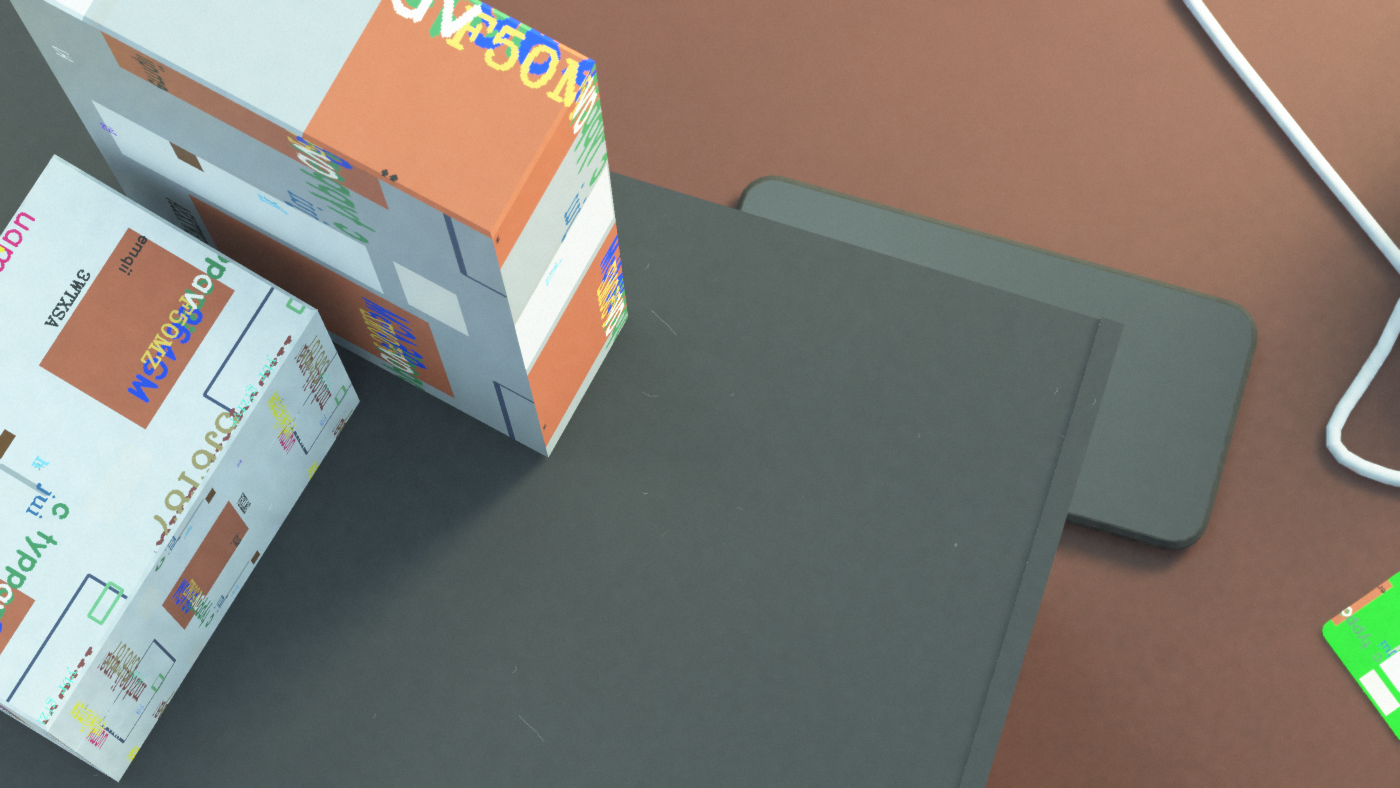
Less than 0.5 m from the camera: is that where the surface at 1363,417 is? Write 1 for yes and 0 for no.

0

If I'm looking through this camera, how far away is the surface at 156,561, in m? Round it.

0.75 m.

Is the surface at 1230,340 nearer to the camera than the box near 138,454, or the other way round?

The box near 138,454.

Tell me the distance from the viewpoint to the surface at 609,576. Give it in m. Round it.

0.83 m.

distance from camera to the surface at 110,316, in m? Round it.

0.76 m.

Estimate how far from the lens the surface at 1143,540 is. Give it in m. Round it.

1.15 m.

